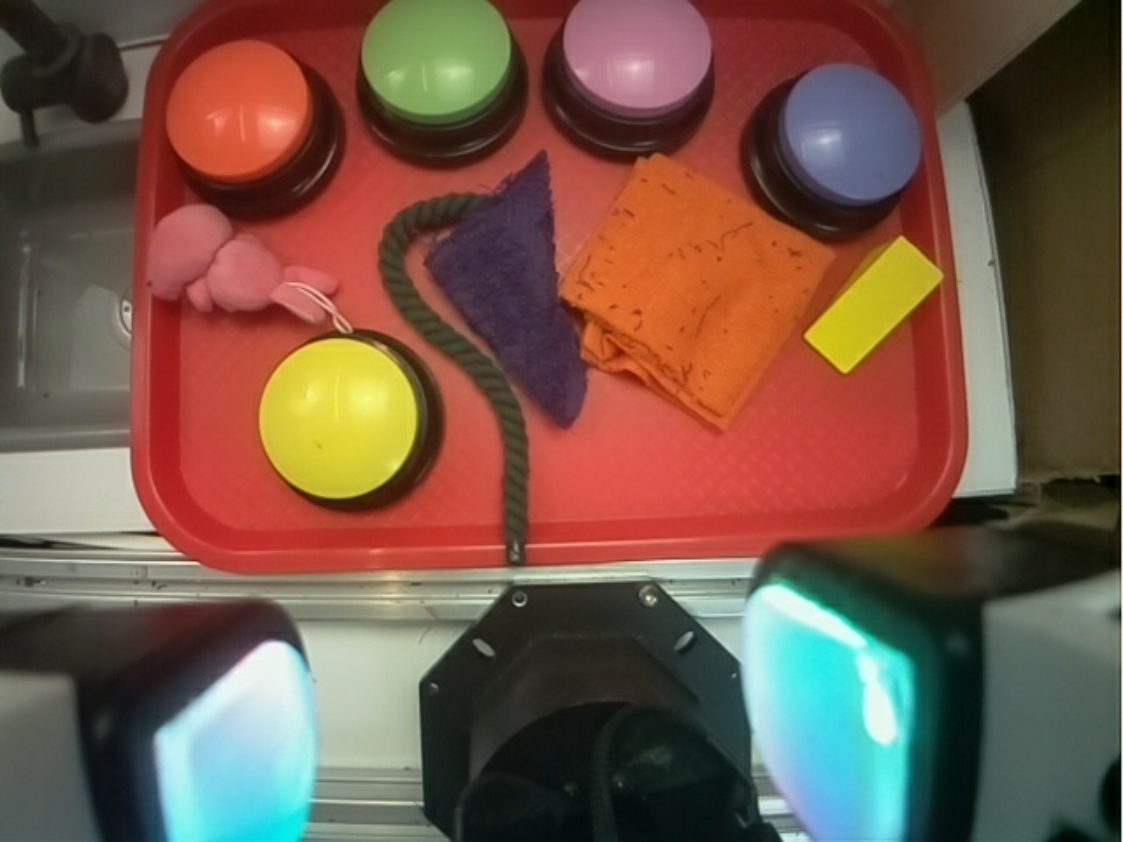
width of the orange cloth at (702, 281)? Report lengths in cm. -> That'd be about 10.5 cm.
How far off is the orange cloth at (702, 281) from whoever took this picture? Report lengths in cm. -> 27.1 cm.
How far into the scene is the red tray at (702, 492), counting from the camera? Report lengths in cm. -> Estimated at 28.5 cm.
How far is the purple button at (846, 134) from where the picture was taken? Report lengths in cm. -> About 25.8 cm.
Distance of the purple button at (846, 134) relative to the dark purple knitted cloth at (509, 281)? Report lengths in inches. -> Estimated: 6.8 in.
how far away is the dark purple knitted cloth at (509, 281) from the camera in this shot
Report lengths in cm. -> Looks like 27.4 cm.
